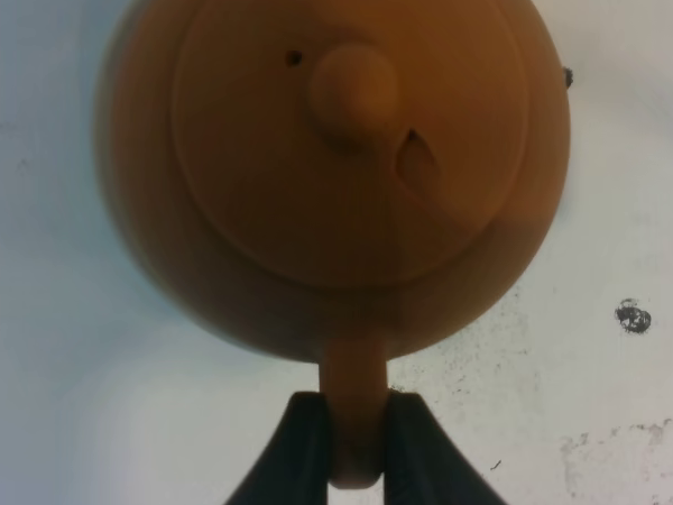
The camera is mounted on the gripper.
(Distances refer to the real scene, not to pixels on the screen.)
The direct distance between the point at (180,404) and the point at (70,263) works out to 0.05 m.
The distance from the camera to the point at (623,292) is 0.19 m.
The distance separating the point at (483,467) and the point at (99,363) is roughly 0.11 m.
